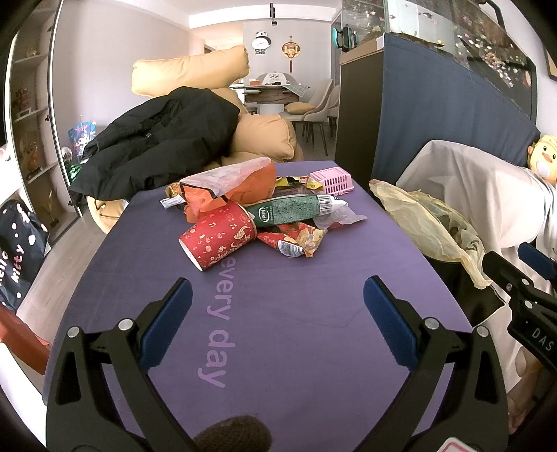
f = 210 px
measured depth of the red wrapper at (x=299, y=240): 10.9 inches
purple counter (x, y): (x=313, y=347)
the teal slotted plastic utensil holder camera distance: Not visible
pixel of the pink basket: (x=332, y=178)
